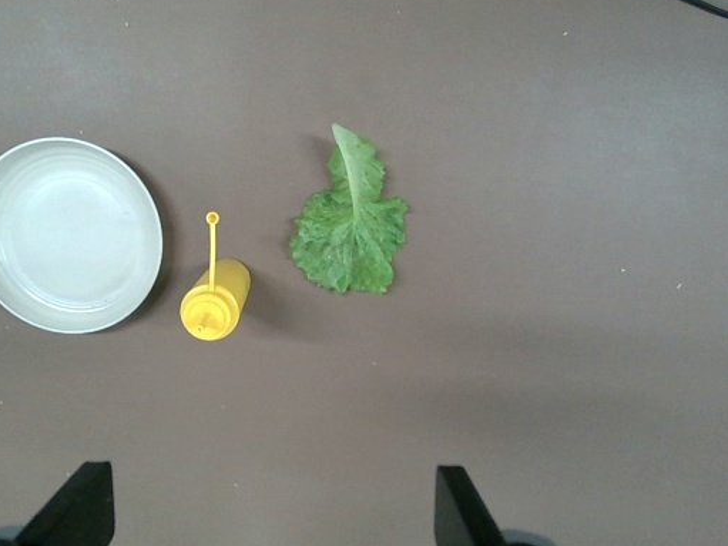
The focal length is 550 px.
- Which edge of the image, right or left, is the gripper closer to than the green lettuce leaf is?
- left
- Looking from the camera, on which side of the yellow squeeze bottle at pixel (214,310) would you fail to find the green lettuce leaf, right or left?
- left
